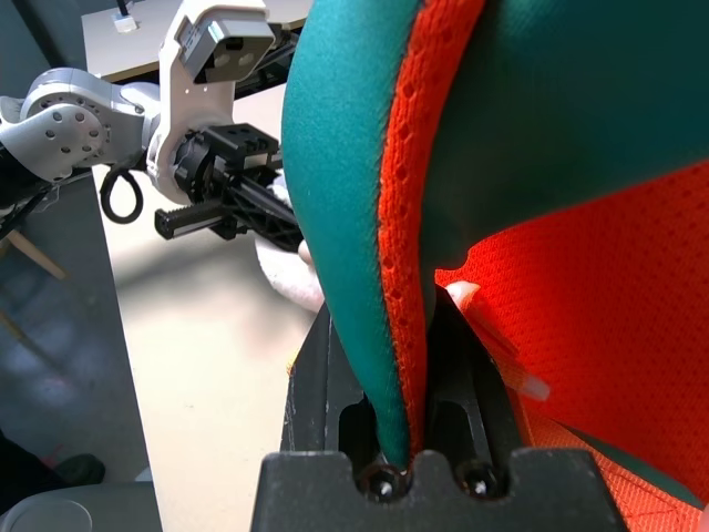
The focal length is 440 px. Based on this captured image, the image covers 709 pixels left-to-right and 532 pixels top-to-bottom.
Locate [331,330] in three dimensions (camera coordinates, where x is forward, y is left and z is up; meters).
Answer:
(0.094, 0.003, -0.014)

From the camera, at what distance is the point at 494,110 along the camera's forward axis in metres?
0.067

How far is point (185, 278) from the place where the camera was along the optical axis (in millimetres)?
380

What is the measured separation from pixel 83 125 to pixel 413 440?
0.322 metres

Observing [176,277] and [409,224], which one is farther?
[176,277]

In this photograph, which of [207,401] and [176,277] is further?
[176,277]

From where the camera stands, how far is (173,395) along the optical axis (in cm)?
28.3

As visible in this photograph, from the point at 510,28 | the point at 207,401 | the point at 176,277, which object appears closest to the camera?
the point at 510,28

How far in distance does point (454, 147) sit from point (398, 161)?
1.3 centimetres

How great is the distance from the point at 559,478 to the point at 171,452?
0.797 feet

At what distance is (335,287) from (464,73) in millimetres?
39

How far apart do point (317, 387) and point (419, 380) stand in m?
0.019

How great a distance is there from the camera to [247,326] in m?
0.322

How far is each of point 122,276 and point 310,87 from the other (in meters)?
0.390

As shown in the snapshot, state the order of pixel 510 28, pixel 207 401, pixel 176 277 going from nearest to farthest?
pixel 510 28
pixel 207 401
pixel 176 277

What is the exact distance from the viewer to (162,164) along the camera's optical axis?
0.295 metres

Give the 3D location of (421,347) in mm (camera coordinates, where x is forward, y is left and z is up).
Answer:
(77, -13, -14)

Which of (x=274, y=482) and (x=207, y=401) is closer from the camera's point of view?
(x=274, y=482)

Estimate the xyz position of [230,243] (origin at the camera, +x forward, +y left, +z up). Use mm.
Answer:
(411, 110, 22)

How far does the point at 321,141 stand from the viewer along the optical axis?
0.068 m

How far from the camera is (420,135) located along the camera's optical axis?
0.204 ft

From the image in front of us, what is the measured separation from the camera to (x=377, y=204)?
0.217ft

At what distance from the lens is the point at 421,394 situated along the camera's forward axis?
7.9cm
